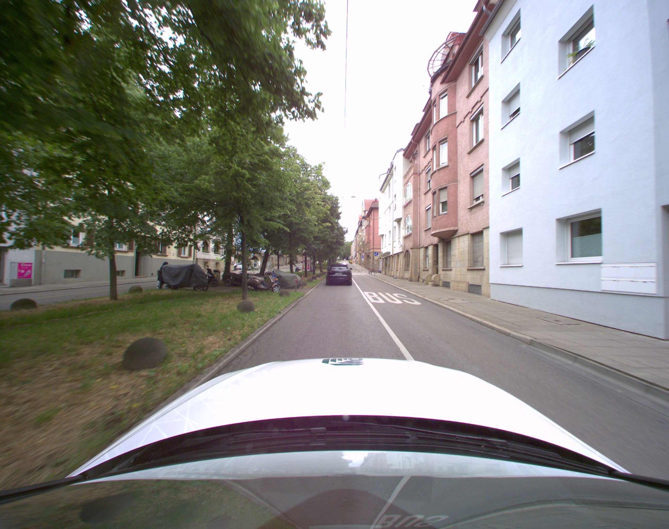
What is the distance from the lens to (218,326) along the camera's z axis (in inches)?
210

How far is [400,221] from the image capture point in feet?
91.4

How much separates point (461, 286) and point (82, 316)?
632 inches

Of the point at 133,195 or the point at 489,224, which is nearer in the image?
the point at 133,195

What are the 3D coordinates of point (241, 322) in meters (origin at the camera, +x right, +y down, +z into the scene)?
(-2.28, 1.37, 5.82)

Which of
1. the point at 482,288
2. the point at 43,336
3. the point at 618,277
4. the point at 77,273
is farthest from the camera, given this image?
the point at 77,273

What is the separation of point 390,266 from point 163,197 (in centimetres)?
3060

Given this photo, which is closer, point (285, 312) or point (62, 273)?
point (285, 312)

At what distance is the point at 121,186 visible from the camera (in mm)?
4355

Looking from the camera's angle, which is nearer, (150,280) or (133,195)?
(133,195)

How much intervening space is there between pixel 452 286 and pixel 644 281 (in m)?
10.5

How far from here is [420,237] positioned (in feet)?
76.4

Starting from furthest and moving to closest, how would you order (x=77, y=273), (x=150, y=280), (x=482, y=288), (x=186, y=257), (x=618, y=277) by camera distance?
(x=186, y=257) → (x=150, y=280) → (x=77, y=273) → (x=482, y=288) → (x=618, y=277)

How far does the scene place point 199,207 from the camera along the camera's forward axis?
395 inches

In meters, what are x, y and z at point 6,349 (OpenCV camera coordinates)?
(-4.85, 1.24, 3.65)

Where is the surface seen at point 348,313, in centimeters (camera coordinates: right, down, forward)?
(30, 154, 783)

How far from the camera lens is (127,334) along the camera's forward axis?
455cm

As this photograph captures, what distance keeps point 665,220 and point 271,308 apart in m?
9.64

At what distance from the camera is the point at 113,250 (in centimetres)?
797

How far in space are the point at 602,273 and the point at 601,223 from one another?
4.23 feet

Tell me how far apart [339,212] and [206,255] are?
62.3ft

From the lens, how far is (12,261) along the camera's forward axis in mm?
13990

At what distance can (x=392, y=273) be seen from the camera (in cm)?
3171
